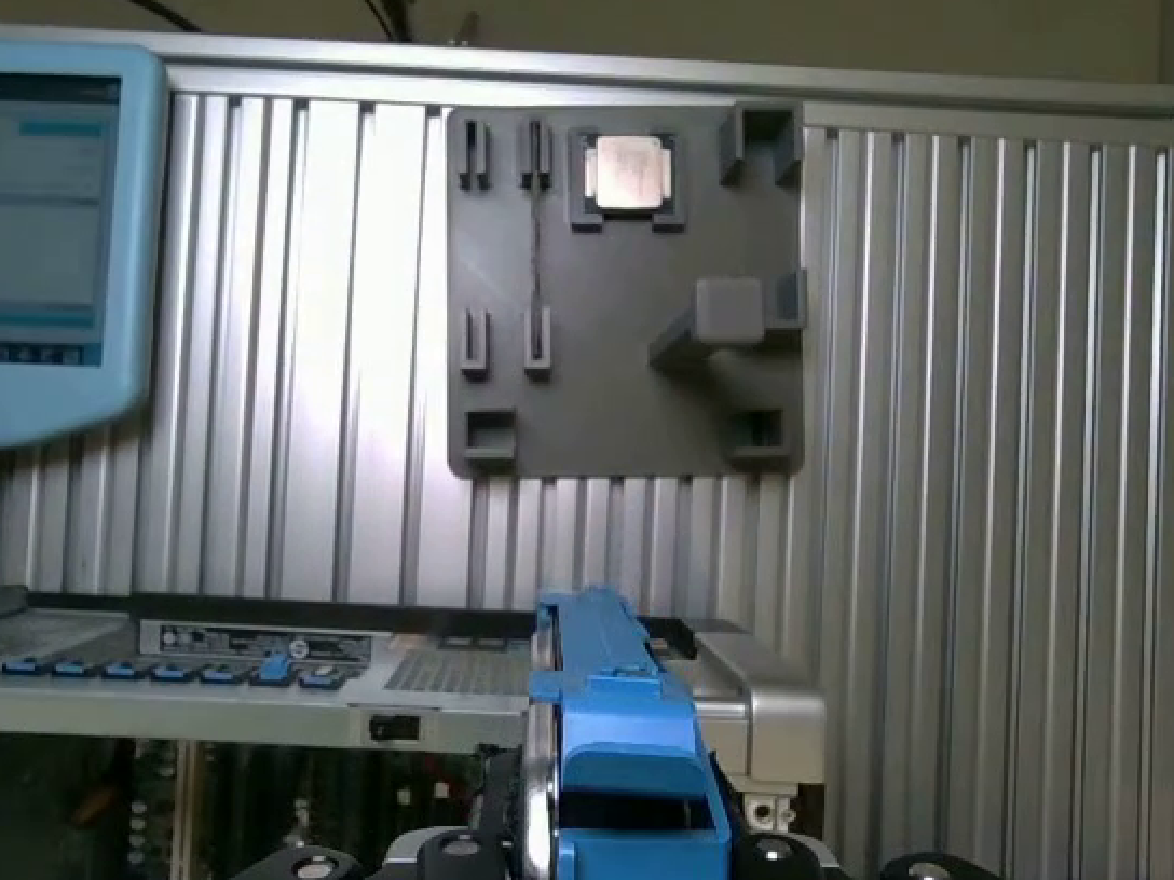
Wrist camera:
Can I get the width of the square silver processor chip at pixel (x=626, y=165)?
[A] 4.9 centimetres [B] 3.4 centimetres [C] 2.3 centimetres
A
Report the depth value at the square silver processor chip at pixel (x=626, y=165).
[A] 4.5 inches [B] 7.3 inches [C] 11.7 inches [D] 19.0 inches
D
